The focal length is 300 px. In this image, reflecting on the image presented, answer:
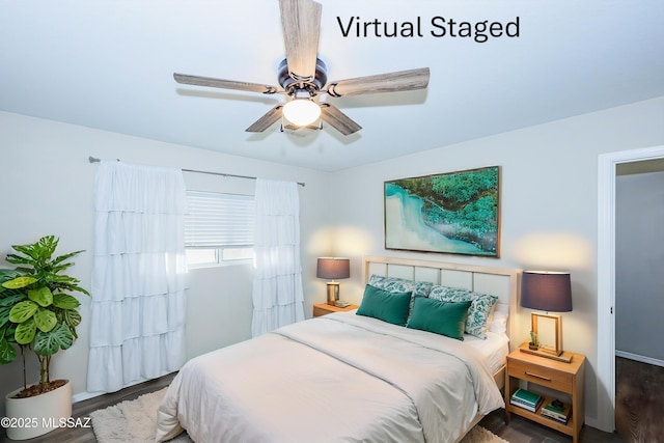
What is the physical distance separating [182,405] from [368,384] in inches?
51.8

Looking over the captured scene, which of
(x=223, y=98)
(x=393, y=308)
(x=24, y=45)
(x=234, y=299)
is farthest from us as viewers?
(x=234, y=299)

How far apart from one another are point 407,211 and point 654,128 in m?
2.12

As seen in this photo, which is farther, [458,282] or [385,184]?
[385,184]

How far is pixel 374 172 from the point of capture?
4059 mm

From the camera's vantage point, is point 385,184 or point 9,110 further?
point 385,184

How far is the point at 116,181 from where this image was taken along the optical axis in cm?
283

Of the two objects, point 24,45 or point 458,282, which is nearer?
point 24,45

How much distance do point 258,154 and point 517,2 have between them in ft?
9.54

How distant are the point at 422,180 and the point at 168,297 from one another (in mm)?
3094

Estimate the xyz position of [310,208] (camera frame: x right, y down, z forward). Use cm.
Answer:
(-32, -20, 443)

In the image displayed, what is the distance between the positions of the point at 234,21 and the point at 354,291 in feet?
11.6

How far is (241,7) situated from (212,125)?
155cm

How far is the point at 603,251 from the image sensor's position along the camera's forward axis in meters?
2.31

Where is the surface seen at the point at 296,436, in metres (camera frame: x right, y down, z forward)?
(-0.17, 1.01, 1.39)

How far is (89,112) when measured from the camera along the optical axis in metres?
2.38

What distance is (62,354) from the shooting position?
259 centimetres

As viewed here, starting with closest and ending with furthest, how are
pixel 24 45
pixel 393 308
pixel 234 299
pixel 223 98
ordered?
pixel 24 45
pixel 223 98
pixel 393 308
pixel 234 299

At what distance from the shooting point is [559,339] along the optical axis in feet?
7.95

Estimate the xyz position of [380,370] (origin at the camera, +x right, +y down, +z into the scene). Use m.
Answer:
(0.31, 0.97, 1.93)

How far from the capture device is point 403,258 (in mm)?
3668

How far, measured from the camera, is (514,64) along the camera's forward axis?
5.50ft

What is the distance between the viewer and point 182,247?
3.20 meters
